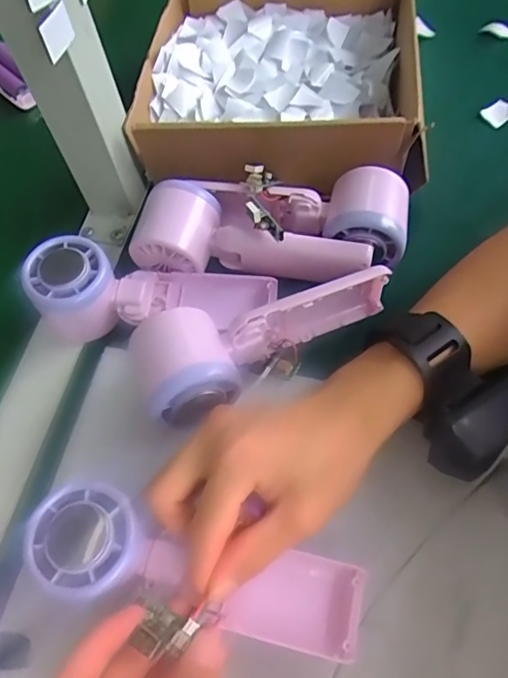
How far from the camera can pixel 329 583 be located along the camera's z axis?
0.881 feet

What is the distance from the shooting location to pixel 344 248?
0.350 m

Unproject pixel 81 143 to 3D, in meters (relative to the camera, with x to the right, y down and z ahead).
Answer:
(-0.122, -0.138, 0.376)

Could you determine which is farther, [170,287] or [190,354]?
[170,287]

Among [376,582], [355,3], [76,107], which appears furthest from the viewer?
[355,3]

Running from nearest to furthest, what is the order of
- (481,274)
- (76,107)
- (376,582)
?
(376,582) < (481,274) < (76,107)

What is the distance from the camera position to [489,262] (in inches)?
12.47

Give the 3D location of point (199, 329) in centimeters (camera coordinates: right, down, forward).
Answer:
(-3.3, -0.6, 32.0)

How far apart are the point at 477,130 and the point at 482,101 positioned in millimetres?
249

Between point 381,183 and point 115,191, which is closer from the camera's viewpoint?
point 381,183

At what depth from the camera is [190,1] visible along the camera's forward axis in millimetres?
492

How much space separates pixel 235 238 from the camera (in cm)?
35.6

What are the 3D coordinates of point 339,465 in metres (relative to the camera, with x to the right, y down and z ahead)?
(0.041, 0.060, 0.254)

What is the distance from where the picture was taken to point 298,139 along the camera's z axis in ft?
1.227

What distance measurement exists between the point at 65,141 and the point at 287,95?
17.8 cm

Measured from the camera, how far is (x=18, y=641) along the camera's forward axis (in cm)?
28.5

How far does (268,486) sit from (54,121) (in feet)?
0.933

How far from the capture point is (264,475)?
0.812 feet

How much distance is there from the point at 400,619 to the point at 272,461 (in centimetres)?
11.1

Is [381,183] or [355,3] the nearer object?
[381,183]

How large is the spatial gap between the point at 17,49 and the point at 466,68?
51.2cm

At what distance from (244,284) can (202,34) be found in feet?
0.795

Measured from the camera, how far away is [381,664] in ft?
0.872
